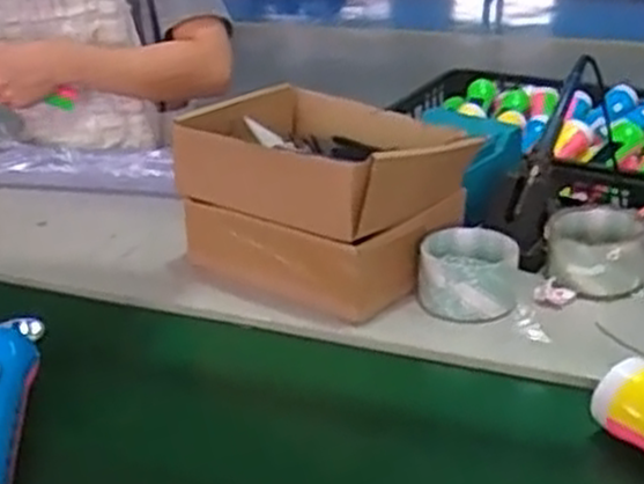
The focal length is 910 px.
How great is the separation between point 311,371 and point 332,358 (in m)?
0.022

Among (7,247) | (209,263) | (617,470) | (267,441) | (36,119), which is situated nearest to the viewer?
(617,470)

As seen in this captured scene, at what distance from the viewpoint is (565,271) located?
0.799 m

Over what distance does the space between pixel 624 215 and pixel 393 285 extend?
0.772ft

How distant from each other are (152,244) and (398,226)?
28.4 centimetres

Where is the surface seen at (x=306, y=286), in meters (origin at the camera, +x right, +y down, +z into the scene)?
(-0.013, 0.039, 0.786)

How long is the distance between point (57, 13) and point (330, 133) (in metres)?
0.552

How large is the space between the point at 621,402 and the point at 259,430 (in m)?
0.260

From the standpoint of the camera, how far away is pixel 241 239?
0.830 metres

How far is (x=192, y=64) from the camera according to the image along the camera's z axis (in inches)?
48.75

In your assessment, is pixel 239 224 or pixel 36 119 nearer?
pixel 239 224

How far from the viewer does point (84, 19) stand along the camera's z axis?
4.056 feet

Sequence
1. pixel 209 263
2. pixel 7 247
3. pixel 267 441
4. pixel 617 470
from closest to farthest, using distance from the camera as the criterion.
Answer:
pixel 617 470 → pixel 267 441 → pixel 209 263 → pixel 7 247

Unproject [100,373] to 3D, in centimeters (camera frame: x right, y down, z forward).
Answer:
(-17.7, 10.5, 71.9)

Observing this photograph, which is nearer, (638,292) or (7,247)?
(638,292)

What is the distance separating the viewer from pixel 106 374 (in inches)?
28.30

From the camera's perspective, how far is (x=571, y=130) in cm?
152.0

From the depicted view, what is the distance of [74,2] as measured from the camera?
125.0cm

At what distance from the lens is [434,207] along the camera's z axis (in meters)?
0.815

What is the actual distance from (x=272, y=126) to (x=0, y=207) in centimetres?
38.3

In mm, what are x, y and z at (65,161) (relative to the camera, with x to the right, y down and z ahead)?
(-307, -96, 1076)

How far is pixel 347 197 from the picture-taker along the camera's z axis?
72.3 cm
